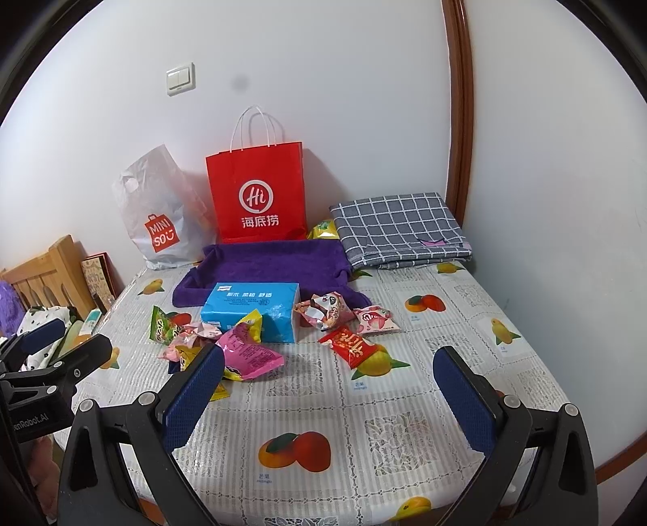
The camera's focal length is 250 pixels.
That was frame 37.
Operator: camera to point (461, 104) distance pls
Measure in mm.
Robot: 523
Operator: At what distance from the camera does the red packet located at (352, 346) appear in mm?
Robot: 345
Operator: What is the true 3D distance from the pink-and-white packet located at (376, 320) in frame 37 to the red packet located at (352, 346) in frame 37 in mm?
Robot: 71
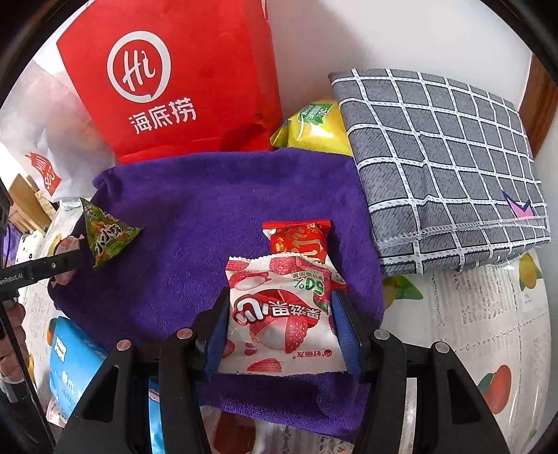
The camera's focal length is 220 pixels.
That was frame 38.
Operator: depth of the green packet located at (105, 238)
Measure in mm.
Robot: 164
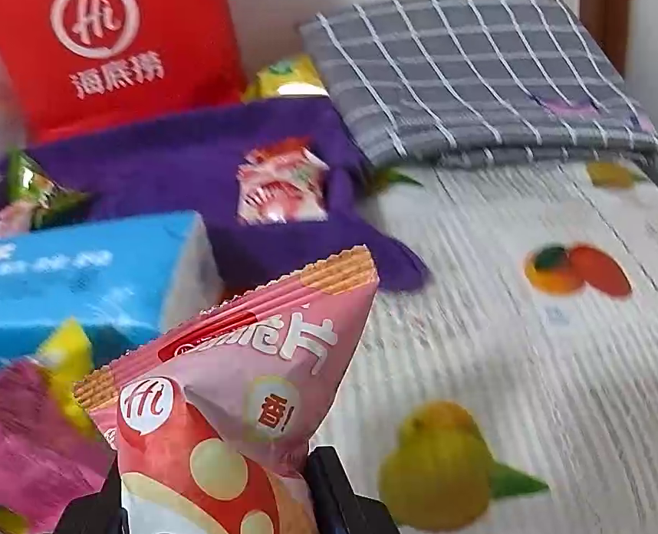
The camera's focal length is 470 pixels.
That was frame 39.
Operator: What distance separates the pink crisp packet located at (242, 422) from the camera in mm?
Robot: 83
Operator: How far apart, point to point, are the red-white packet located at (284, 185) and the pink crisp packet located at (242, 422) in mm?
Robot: 257
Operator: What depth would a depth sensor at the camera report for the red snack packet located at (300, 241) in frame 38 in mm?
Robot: 152
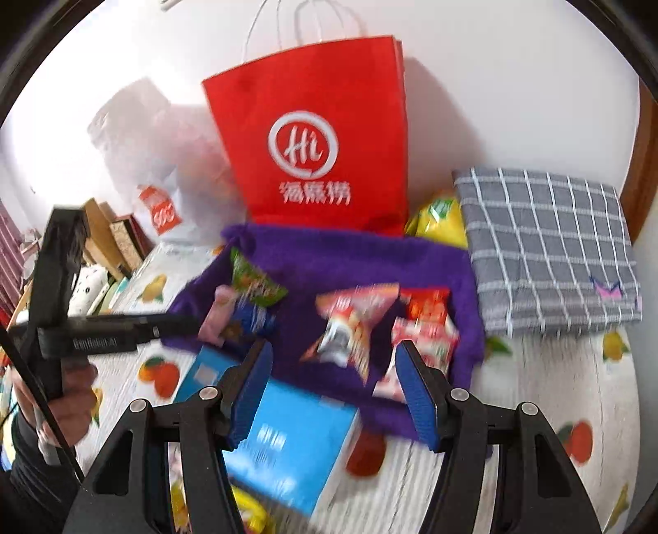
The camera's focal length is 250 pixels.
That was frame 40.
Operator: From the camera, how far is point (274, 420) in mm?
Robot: 160
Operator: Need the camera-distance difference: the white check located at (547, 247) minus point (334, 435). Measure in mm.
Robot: 92
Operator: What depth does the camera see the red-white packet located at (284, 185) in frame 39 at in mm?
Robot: 325
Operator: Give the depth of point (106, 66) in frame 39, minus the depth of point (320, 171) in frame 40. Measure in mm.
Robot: 116
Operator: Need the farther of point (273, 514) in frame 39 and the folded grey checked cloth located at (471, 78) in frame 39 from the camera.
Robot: folded grey checked cloth located at (471, 78) in frame 39
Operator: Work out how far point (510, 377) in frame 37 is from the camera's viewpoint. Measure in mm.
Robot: 280
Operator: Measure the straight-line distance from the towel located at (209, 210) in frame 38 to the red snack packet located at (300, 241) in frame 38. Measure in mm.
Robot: 106
